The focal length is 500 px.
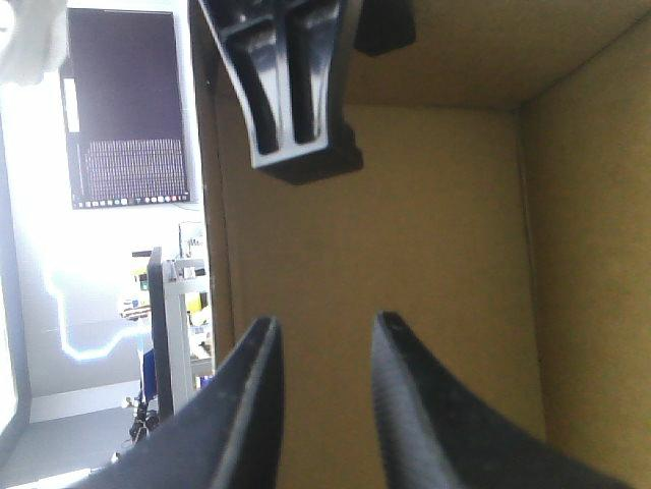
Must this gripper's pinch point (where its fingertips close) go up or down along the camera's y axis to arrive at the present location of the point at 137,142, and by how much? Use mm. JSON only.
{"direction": "up", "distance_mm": 846}

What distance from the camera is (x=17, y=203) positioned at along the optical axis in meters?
4.71

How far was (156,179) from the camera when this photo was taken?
538.6 cm

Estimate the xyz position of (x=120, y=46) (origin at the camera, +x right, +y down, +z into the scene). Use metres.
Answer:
(-2.051, -1.767, 5.181)

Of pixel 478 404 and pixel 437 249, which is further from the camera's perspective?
pixel 437 249

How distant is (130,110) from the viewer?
207.58 inches

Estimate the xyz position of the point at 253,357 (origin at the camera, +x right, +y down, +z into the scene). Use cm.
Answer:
(-1.3, 2.6, 9.4)

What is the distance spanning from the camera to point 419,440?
0.07 meters

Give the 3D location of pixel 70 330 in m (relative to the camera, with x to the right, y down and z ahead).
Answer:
(-2.408, 1.068, 4.877)

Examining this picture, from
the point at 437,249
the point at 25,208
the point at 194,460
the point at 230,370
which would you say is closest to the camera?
the point at 194,460

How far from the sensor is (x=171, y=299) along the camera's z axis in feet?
6.81

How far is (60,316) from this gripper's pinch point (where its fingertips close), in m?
5.41

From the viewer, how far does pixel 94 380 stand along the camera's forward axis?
498.8 cm

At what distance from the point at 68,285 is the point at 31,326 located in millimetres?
485

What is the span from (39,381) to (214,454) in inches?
222.96

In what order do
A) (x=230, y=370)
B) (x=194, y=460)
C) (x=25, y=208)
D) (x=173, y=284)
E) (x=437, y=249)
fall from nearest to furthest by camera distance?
(x=194, y=460) < (x=230, y=370) < (x=437, y=249) < (x=173, y=284) < (x=25, y=208)

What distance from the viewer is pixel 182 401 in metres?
2.03

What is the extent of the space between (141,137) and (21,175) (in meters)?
1.17

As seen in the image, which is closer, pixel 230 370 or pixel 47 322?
pixel 230 370

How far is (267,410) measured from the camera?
0.305 feet

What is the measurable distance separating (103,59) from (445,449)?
5.78 m

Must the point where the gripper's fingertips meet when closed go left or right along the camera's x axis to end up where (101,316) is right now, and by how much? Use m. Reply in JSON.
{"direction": "left", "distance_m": 2.158}

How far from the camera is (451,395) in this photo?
3.20 inches

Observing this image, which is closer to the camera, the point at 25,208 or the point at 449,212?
the point at 449,212

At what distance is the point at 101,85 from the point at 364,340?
557.0 centimetres

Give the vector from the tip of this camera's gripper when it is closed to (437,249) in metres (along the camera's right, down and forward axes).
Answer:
(0.067, -0.014, 0.178)

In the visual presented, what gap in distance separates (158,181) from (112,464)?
561.3 centimetres
